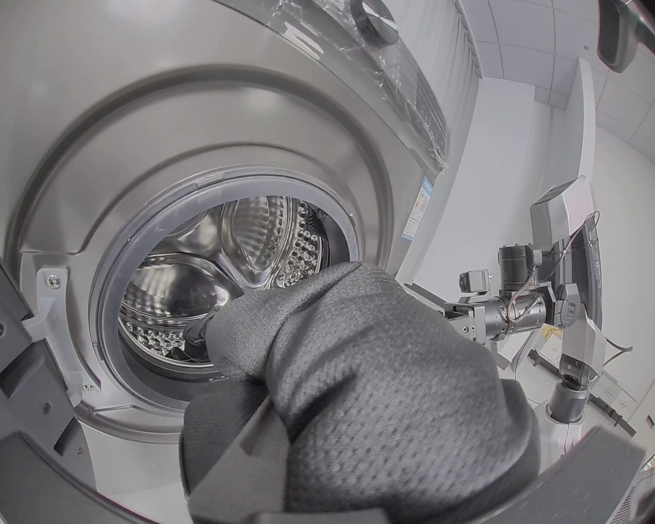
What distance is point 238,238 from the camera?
1.507 ft

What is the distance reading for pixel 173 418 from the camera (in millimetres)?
179

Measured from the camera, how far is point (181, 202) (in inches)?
4.48

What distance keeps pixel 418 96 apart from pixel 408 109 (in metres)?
0.04

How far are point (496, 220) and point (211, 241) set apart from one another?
8.823ft

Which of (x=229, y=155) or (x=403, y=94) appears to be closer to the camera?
(x=229, y=155)

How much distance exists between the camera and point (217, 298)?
1.284 ft

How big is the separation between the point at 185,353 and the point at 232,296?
0.16 meters

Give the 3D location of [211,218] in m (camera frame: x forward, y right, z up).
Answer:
(0.384, -0.233, 0.090)

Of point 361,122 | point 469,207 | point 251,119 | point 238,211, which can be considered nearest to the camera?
point 251,119

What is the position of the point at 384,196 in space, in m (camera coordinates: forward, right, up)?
(0.269, 0.076, 0.086)

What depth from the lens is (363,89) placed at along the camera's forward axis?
162 millimetres

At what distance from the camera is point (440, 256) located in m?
2.35

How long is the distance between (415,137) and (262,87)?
0.22 meters

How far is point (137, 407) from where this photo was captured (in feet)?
0.47

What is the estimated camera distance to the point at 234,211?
417 mm

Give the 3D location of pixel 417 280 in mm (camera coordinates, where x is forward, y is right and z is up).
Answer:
(2514, 1114, -218)

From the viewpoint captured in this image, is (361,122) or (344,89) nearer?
(344,89)

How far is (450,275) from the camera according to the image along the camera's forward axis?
2298mm

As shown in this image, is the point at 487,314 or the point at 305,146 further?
the point at 487,314

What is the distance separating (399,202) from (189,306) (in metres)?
0.45

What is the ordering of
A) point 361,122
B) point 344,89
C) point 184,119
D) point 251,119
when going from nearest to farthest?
point 184,119
point 251,119
point 344,89
point 361,122

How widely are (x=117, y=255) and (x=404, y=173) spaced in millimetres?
320
